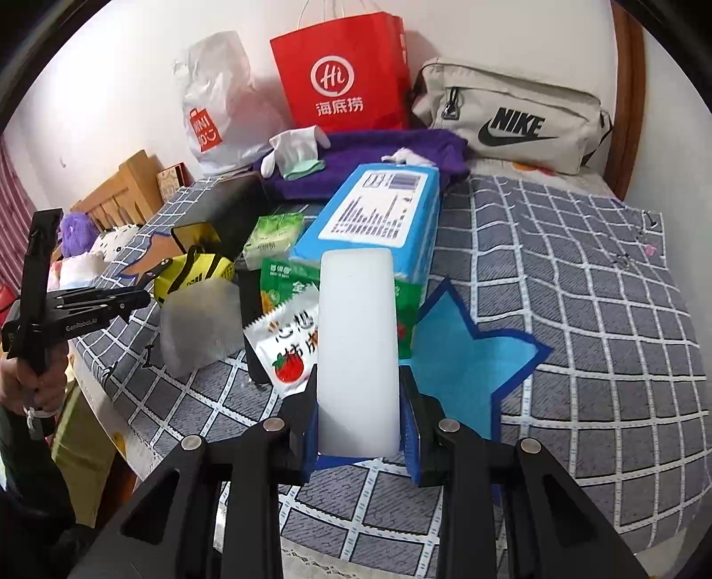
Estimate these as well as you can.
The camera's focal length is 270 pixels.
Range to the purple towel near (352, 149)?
45.1 centimeters
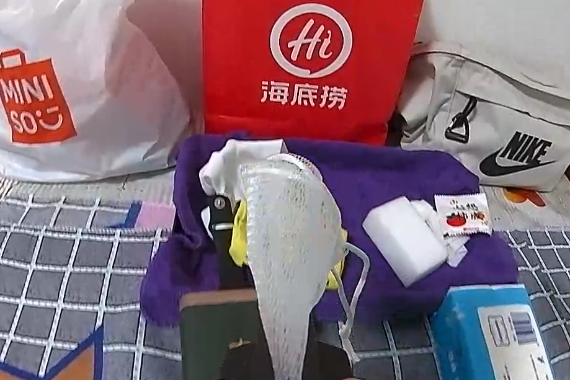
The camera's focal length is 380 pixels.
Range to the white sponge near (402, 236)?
35.6 centimeters
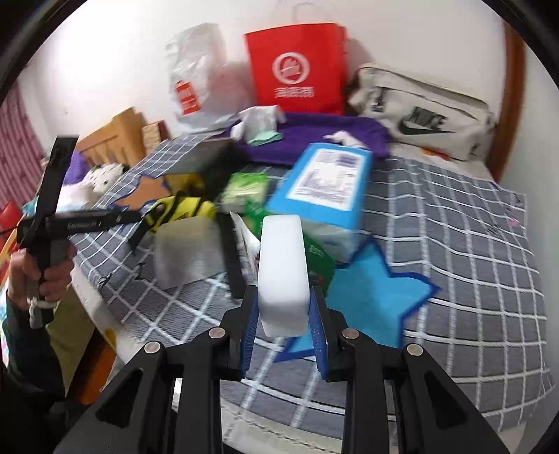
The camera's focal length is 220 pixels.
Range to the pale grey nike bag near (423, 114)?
33.4 centimeters
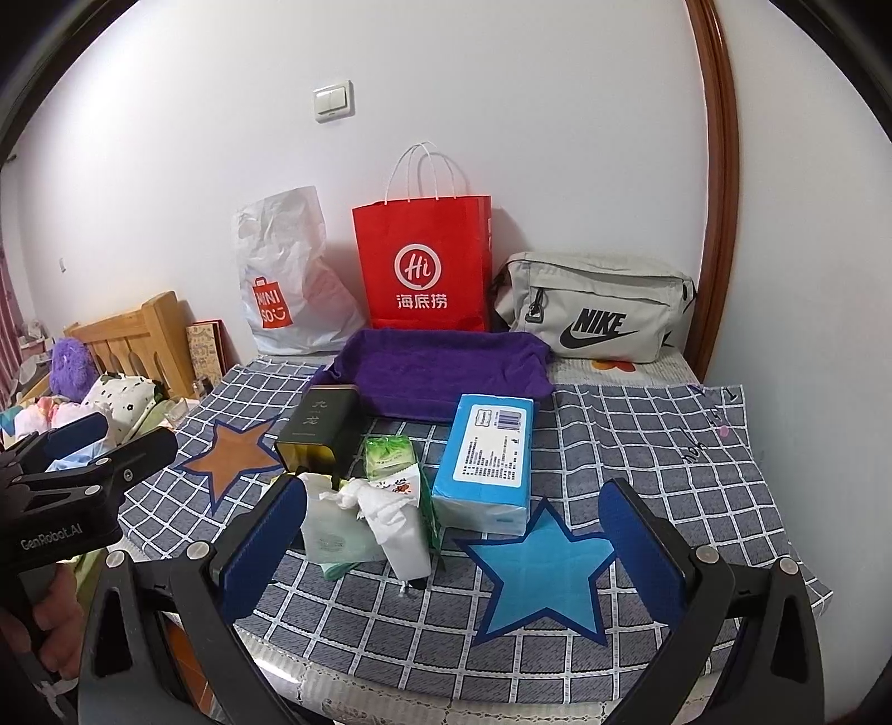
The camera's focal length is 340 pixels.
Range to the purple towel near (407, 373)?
57.2 centimeters
